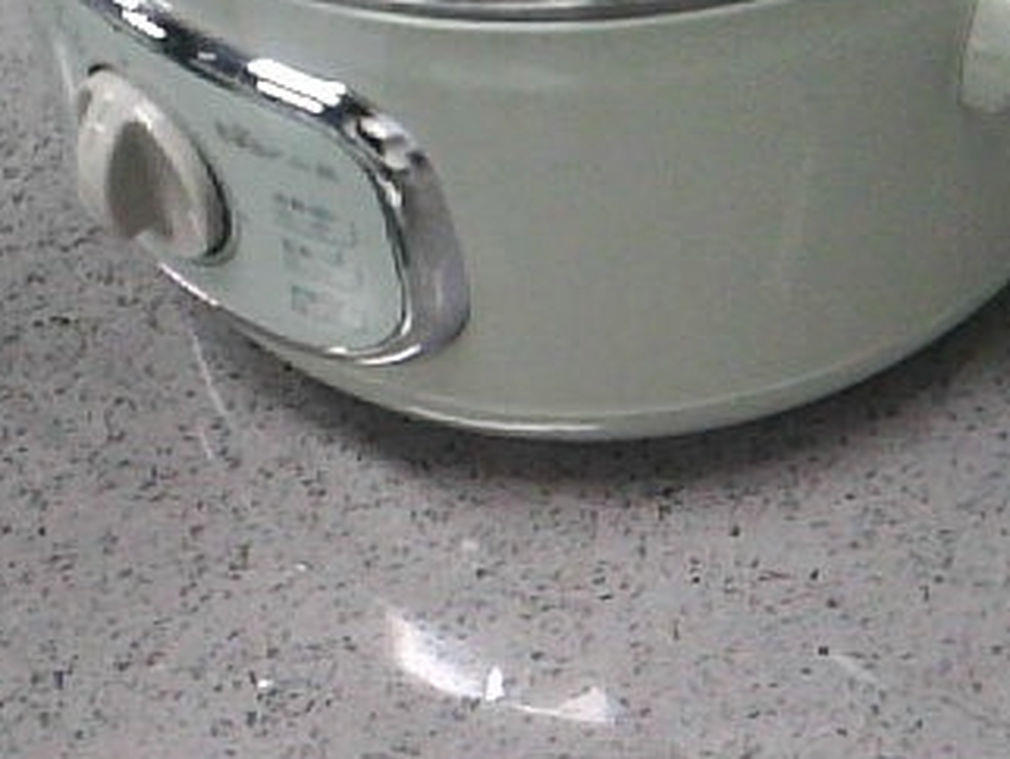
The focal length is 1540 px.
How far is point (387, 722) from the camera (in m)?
0.329
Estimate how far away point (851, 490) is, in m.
0.348
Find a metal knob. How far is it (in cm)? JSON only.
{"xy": [148, 186], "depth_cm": 29.7}
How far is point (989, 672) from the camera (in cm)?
32.2
